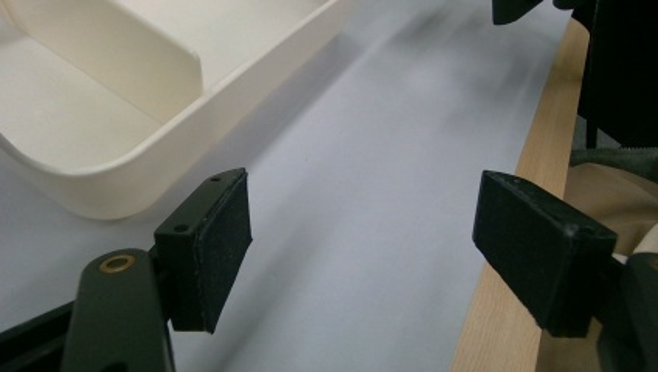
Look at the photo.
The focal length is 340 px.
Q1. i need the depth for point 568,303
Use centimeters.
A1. 7.1 centimeters

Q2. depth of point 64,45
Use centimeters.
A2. 16.1 centimeters

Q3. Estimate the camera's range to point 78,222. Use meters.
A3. 0.140 meters

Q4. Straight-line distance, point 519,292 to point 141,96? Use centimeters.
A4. 16.9 centimeters

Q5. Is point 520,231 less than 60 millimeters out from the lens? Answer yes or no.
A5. no

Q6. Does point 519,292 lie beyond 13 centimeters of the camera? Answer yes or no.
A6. no

